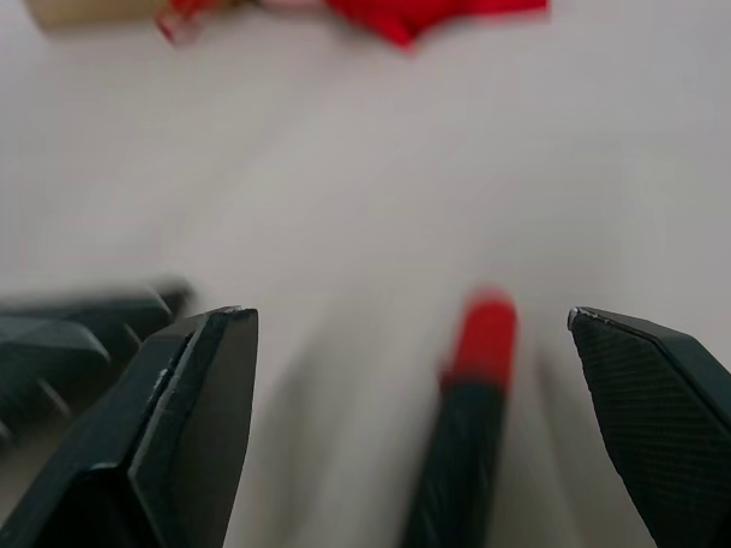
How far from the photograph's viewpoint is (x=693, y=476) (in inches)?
2.51

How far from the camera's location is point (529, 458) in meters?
0.113

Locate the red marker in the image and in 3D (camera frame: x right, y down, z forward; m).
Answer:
[471,409], at (0.024, 0.031, 0.109)

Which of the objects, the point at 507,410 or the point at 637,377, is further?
the point at 507,410

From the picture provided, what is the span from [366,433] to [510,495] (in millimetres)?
38

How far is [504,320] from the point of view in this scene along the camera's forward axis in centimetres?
12.9

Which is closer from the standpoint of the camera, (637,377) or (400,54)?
(637,377)

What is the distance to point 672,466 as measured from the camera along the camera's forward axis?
6.8cm

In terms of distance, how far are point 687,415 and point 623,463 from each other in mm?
21

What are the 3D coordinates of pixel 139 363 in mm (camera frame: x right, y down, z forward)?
(-32, 13, 66)

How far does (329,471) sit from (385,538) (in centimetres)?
2.1

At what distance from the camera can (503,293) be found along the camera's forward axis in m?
0.151

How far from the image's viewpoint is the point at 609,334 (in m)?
0.086

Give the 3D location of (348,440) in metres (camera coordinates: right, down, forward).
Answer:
(-0.004, 0.043, 0.122)

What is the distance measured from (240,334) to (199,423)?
0.024 metres

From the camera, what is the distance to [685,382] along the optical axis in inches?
2.57

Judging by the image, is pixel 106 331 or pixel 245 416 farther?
pixel 106 331

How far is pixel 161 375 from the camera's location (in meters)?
0.063
